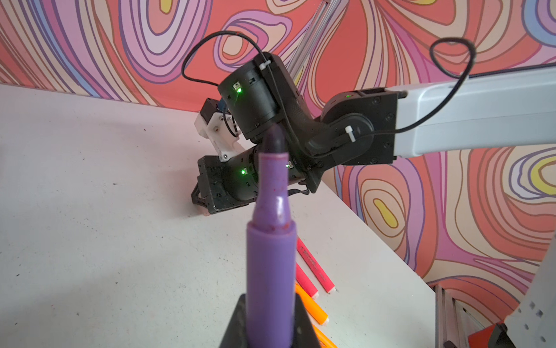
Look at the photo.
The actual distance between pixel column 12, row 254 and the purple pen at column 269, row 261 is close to 27 cm.
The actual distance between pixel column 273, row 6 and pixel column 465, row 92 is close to 58 cm.
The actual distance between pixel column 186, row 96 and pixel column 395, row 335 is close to 67 cm.
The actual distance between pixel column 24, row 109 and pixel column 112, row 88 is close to 17 cm.
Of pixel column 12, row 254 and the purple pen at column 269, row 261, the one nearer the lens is the purple pen at column 269, row 261.
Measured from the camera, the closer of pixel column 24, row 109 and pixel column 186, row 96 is pixel column 24, row 109.
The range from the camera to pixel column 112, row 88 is 46 cm.
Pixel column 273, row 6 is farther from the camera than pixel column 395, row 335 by 24 cm.
